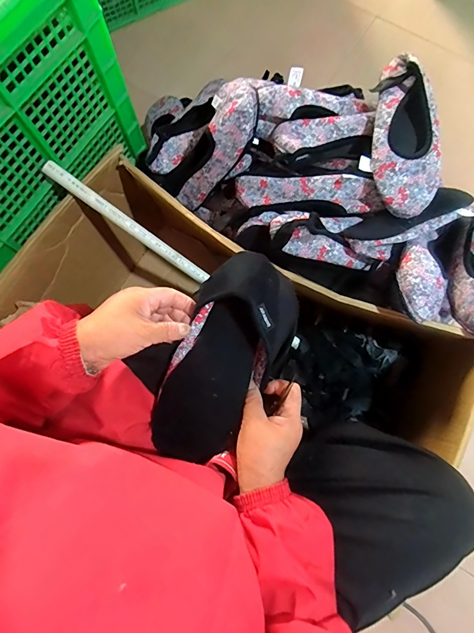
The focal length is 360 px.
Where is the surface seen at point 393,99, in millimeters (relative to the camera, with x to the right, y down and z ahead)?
(249, -346, 573)

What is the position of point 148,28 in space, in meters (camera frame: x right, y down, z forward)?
(-0.259, -0.843, 1.051)

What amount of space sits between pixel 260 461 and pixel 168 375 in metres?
0.137

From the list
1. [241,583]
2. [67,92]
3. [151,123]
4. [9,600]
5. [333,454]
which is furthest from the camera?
[151,123]

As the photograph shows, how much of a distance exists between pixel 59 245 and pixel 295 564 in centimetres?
61.4

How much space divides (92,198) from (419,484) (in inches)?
25.34

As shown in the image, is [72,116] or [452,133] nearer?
[72,116]

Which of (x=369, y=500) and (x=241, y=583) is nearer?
(x=241, y=583)

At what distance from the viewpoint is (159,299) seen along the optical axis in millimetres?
391

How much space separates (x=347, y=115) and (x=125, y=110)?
0.411 m

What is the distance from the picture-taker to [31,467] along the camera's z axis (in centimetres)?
23.4

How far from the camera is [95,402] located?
0.407 meters

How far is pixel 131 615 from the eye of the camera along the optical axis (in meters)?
0.196

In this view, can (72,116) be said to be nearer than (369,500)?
No

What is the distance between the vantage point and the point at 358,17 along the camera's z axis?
3.603ft

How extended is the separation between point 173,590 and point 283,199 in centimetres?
55.9

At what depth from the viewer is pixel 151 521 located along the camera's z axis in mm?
248

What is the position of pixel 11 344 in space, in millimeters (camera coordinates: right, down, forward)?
(-205, 26, 326)

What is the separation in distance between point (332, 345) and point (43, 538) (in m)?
0.657

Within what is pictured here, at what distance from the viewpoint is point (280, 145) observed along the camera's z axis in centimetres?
60.9

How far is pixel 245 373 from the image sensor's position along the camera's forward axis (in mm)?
408

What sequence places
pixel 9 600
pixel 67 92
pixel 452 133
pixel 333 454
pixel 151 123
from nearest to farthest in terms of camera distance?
pixel 9 600
pixel 333 454
pixel 67 92
pixel 151 123
pixel 452 133

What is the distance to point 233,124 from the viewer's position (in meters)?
0.582
